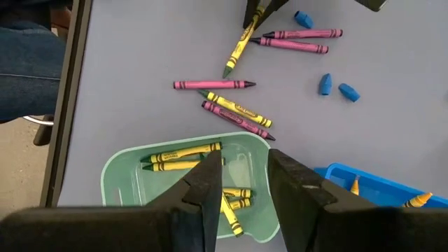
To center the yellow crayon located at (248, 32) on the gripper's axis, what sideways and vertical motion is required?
1.7 centimetres right, 6.2 centimetres up
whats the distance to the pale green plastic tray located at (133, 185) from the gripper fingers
18.5 centimetres
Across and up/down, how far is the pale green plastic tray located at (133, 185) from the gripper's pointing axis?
11.0 centimetres left, 9.5 centimetres down
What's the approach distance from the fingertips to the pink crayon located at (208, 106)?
15.0 centimetres
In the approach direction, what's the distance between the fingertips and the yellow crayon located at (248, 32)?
18.1 centimetres
